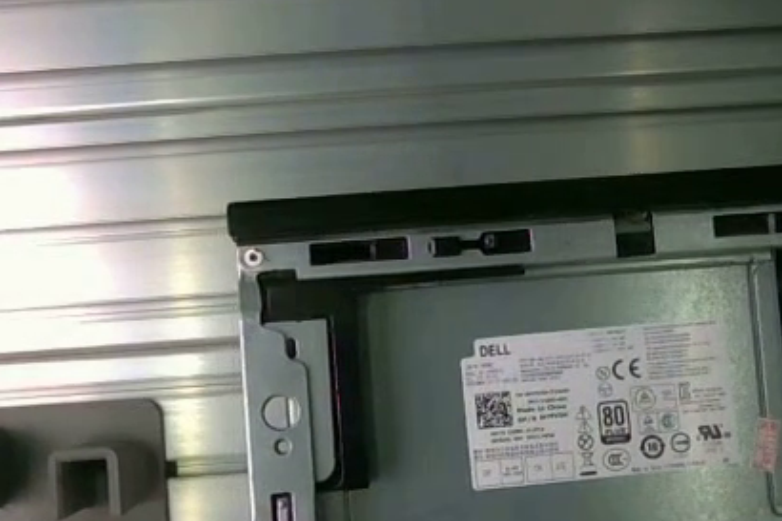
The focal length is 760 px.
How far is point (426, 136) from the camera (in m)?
0.38
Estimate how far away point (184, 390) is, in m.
0.37
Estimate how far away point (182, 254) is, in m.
0.38
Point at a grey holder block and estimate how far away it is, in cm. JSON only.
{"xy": [113, 474], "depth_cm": 32.6}
